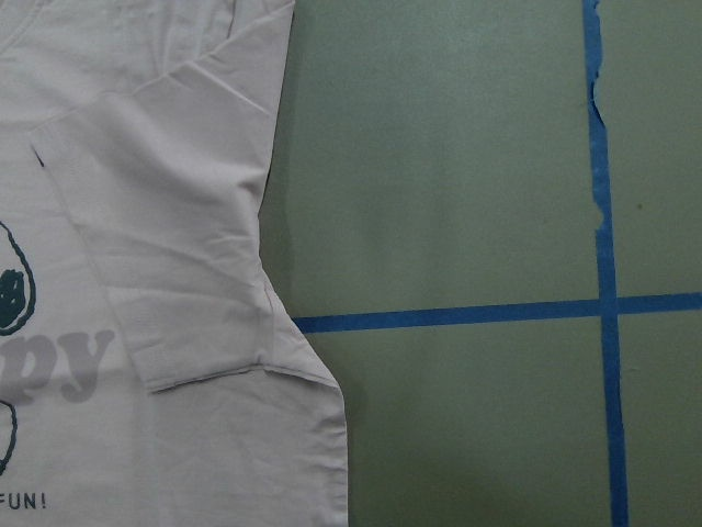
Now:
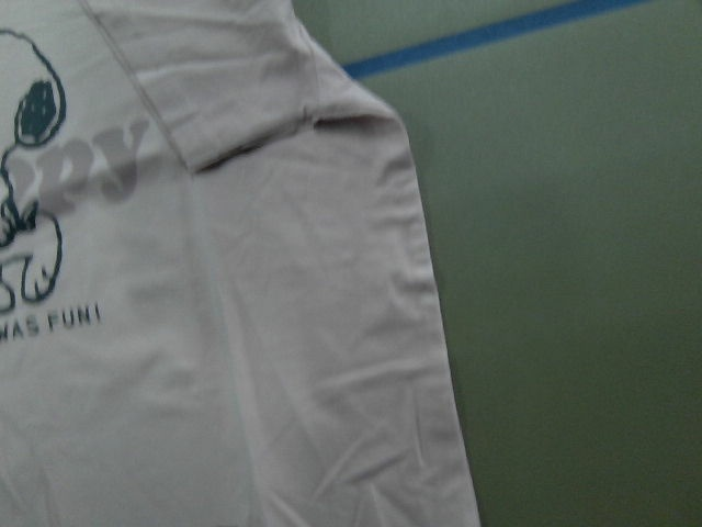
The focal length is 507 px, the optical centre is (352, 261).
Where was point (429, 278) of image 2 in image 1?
[343, 522]
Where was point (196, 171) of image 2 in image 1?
[152, 392]
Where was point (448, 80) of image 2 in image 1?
[388, 354]
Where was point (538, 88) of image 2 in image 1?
[462, 377]
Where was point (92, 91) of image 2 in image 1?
[63, 294]
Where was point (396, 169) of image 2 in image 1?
[331, 423]
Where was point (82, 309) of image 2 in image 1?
[29, 494]
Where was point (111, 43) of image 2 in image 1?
[87, 252]
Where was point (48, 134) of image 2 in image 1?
[14, 324]
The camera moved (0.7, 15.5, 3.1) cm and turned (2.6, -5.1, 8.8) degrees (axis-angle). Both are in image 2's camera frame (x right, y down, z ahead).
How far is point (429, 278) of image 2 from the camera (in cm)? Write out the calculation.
Same point in image 1: (343, 522)
Lens distortion: small
Corrected for the turn = (343, 522) rotated by (-2.6, 5.1, -8.8) degrees = (432, 548)
Parallax in y = 548 - 278 = 270 px
Pixels from centre = 548 - 261 = 287 px
Depth = (focal length × move down - pixels from centre × move ahead) / parallax = (507 × 15.5 - 287 × 3.1) / 270 = (7858.5 - 889.7) / 270 = 6968.8 / 270 = 25.8 cm
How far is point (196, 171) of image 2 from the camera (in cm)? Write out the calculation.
Same point in image 1: (152, 392)
Lens distortion: small
Corrected for the turn = (152, 392) rotated by (-2.6, 5.1, -8.8) degrees = (223, 438)
Parallax in y = 438 - 171 = 267 px
Pixels from centre = 438 - 261 = 177 px
Depth = (focal length × move down - pixels from centre × move ahead) / parallax = (507 × 15.5 - 177 × 3.1) / 267 = (7858.5 - 548.7) / 267 = 7309.8 / 267 = 27.4 cm
